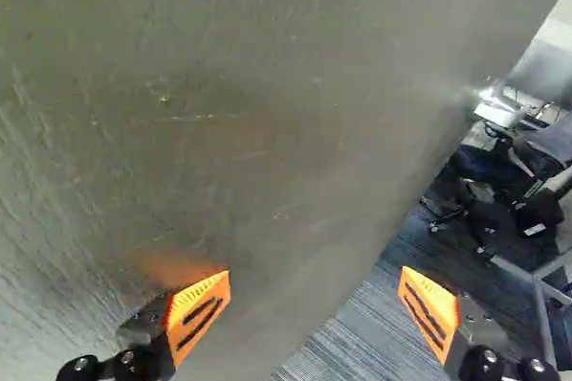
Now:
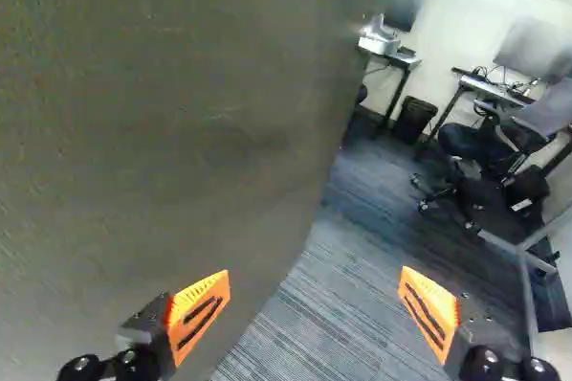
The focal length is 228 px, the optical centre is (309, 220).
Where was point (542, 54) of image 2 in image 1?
[556, 78]
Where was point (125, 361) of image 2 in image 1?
on the gripper
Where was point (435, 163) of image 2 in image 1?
[446, 184]
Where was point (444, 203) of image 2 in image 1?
[455, 225]
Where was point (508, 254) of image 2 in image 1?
[523, 282]
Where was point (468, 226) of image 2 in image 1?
[480, 251]
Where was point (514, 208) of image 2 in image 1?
[527, 232]
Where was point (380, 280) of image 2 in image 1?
[389, 309]
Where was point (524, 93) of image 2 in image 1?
[536, 116]
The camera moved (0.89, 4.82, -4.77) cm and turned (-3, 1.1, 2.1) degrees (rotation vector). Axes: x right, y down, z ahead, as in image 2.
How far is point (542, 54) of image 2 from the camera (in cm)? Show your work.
Same point in image 1: (556, 78)
Lens distortion: too large to triangulate
Depth ≈ 174.3 cm
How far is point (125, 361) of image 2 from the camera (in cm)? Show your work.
Same point in image 1: it moves with the camera, so can't triangulate
Depth ≈ 9.8 cm
